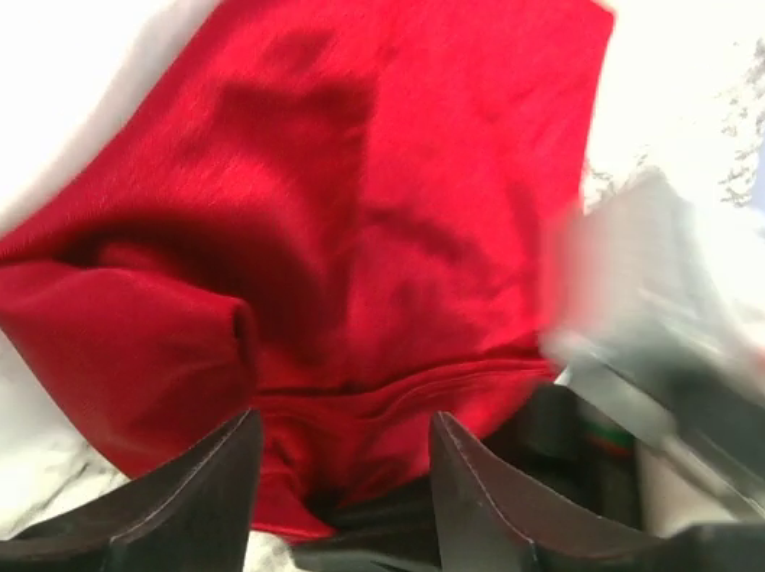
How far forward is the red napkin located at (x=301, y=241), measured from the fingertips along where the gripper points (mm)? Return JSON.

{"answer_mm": 60}

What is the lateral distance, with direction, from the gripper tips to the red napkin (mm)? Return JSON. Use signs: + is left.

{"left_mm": 15}

